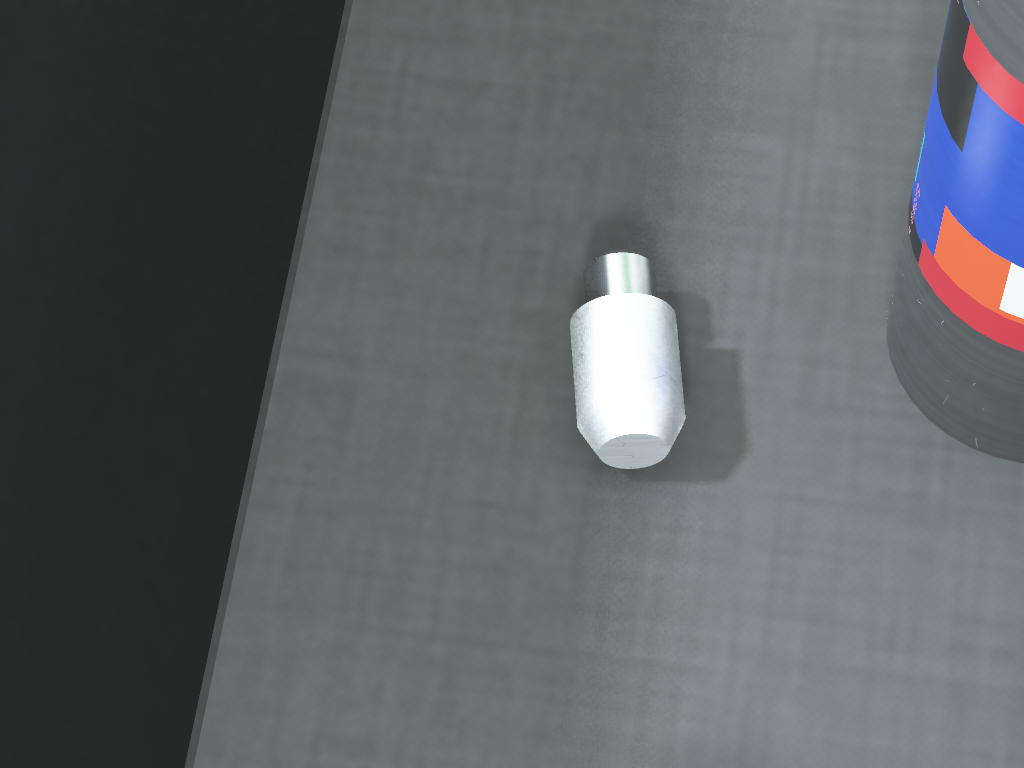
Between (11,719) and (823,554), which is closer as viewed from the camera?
(823,554)

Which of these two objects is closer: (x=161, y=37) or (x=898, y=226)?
(x=898, y=226)

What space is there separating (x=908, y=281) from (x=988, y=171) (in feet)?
0.19

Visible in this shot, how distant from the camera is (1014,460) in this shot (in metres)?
0.61

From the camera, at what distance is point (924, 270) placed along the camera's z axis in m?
0.58

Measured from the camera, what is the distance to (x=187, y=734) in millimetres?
937

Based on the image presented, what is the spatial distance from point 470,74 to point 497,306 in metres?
0.06

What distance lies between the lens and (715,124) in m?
0.65

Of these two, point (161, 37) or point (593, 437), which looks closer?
point (593, 437)

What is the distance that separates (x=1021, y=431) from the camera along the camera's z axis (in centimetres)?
59.8

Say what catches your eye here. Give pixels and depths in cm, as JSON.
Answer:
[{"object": "plug", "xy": [626, 363], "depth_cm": 59.4}]

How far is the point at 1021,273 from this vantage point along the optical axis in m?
0.55

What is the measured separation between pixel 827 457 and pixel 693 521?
3.1 centimetres

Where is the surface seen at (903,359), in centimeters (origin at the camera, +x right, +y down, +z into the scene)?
(7.8, -0.5, 61.0)

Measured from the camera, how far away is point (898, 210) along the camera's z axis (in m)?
0.64

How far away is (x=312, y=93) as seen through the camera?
40.88 inches

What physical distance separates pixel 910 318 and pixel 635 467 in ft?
0.20

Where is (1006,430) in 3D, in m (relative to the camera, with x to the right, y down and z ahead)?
(0.097, 0.009, 0.599)
